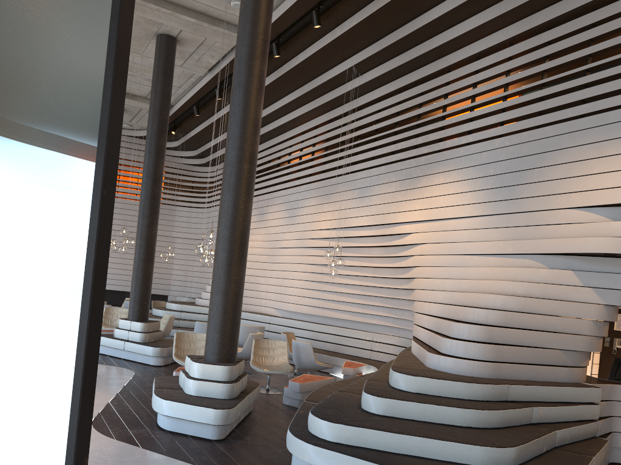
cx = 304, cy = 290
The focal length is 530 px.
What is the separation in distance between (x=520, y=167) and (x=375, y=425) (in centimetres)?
419

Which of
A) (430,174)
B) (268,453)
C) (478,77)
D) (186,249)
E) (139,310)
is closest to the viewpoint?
(268,453)

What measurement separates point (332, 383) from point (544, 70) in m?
4.89

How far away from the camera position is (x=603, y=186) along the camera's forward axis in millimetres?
5851

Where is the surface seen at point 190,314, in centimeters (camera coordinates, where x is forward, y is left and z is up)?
(1315, 279, -60)

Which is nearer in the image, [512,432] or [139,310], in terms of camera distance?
[512,432]

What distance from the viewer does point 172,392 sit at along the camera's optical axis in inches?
230

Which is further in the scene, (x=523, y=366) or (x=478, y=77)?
(x=478, y=77)

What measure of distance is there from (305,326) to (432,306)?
4502 millimetres

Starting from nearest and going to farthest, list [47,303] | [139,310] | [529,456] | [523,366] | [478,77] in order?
[47,303] → [529,456] → [523,366] → [478,77] → [139,310]

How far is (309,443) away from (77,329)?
336 centimetres

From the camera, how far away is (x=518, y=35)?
7009 mm

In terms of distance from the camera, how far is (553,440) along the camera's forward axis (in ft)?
16.4

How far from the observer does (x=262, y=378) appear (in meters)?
9.33

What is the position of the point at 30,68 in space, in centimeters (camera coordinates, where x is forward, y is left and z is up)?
(138, 70, 57)

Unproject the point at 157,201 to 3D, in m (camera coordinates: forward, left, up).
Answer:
(9.91, 2.71, 1.64)

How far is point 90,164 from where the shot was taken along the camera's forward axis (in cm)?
134

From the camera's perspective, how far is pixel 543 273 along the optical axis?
6257 millimetres

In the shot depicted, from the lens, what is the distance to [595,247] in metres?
5.77

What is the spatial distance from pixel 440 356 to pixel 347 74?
6190 mm

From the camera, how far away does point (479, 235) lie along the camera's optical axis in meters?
7.35

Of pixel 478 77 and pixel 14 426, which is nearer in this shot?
pixel 14 426

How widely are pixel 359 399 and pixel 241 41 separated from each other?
4147mm
